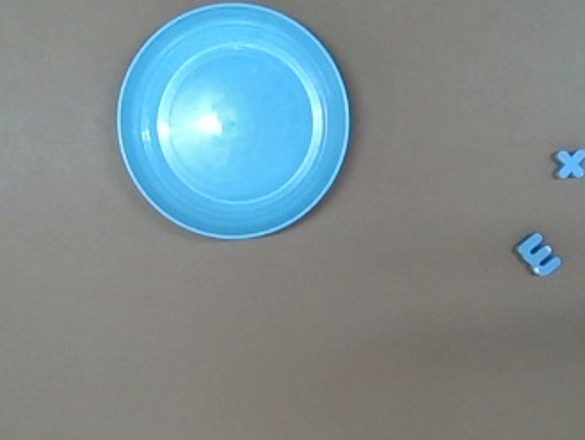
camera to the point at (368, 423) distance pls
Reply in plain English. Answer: The depth is 24.9 inches.
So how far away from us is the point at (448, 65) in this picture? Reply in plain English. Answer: Its depth is about 24.1 inches.
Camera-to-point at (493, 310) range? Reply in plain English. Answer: Maybe 24.6 inches.
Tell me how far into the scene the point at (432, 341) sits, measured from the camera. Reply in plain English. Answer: 24.7 inches, roughly.
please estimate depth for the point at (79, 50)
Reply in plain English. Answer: Roughly 24.2 inches.
